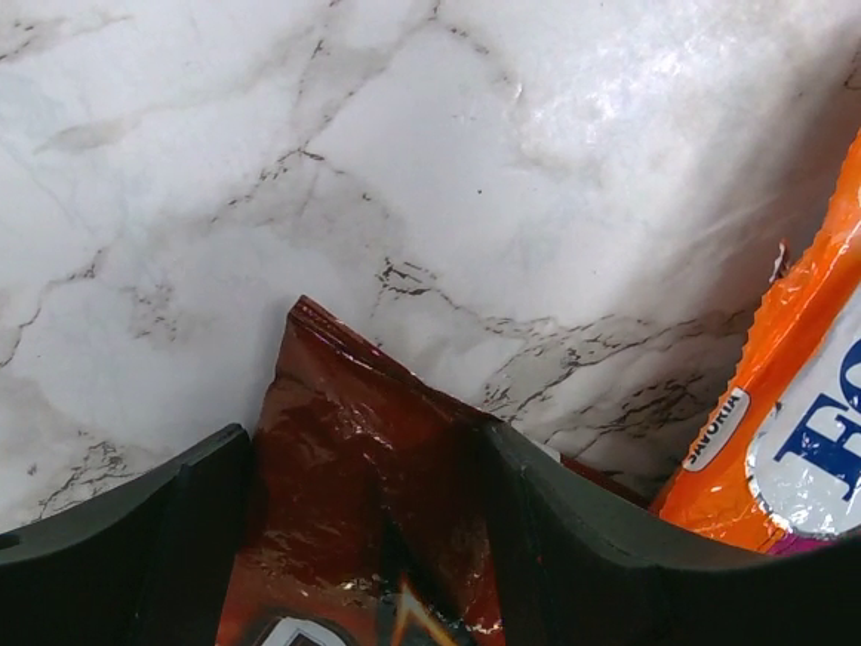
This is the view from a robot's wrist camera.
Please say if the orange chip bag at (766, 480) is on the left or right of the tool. right
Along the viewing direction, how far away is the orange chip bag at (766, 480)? about 13.5 cm
